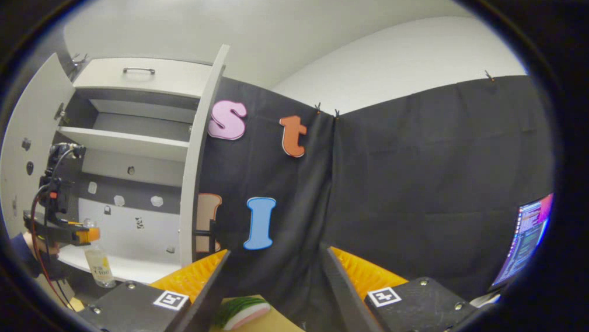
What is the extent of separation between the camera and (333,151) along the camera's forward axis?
1.112 metres

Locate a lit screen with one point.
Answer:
[526,239]

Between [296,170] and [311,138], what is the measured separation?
251 millimetres

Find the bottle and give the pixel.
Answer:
(99, 263)

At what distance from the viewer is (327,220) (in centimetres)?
94.7

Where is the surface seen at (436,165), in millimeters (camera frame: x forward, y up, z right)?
(630, 10, 611)

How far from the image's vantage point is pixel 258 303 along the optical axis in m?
0.448

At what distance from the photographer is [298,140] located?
1043mm

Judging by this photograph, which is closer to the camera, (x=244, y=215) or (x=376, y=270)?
(x=376, y=270)

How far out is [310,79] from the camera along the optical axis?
1.913 m

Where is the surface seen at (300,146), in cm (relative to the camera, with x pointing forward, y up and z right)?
(103.4, 12.4, 3.4)

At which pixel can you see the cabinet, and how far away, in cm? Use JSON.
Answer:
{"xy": [129, 146], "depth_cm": 41.2}

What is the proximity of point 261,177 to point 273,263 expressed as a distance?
492mm

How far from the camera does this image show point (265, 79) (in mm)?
2416

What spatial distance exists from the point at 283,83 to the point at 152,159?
2.219m

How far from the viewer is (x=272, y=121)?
995 millimetres

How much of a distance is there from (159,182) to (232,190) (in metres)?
0.334

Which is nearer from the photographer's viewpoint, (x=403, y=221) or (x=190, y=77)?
(x=190, y=77)

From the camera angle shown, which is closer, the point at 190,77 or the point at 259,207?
the point at 190,77

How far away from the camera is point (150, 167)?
605 millimetres
